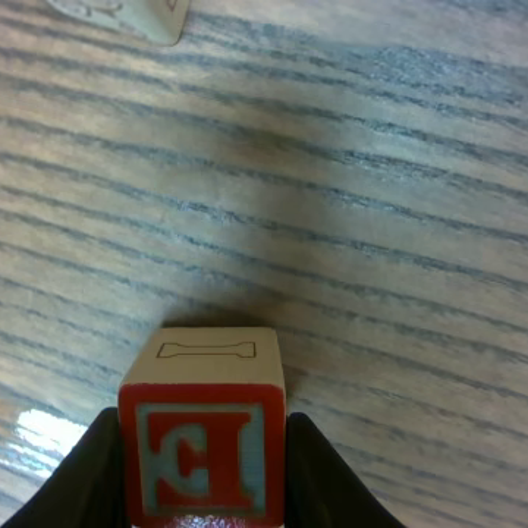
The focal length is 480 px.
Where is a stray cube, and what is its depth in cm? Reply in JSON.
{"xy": [203, 395], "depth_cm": 8.1}
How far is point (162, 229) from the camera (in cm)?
11.2
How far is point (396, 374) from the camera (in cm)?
11.2
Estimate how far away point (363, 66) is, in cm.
10.2
